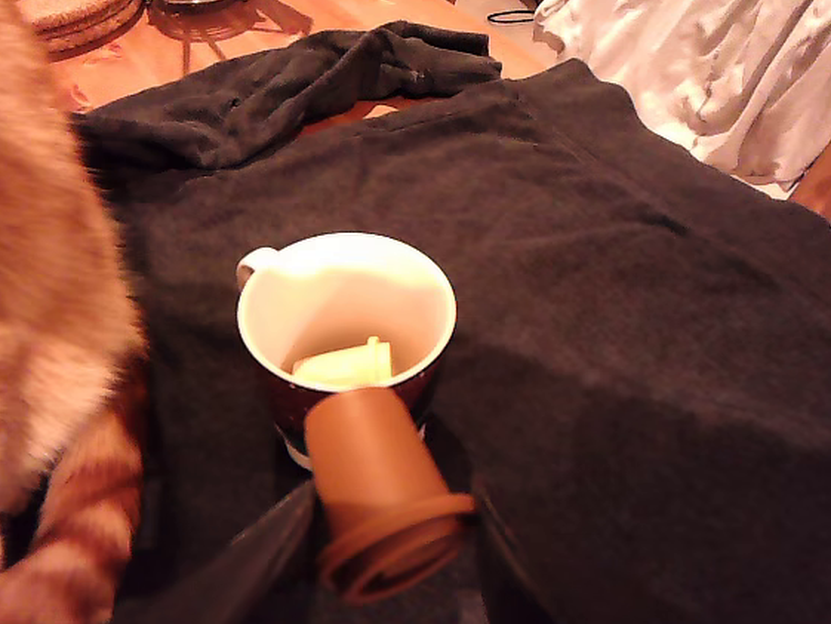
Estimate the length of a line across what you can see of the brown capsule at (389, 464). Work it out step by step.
Real span ≈ 3.9 cm
Opposite edges: (381, 387), (403, 589)
Span in the image = √((403 − 381)² + (589 − 387)²) = 203 px
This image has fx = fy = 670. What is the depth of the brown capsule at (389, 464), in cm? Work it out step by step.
Depth = focal length × real span / span in the image = 670 × 3.9 / 203 = 12.9 cm
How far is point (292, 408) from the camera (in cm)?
24.4
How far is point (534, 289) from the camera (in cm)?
35.6
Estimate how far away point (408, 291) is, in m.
0.276
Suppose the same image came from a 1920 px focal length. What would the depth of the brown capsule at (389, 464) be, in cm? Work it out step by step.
Depth = focal length × real span / span in the image = 1920 × 3.9 / 203 = 36.9 cm
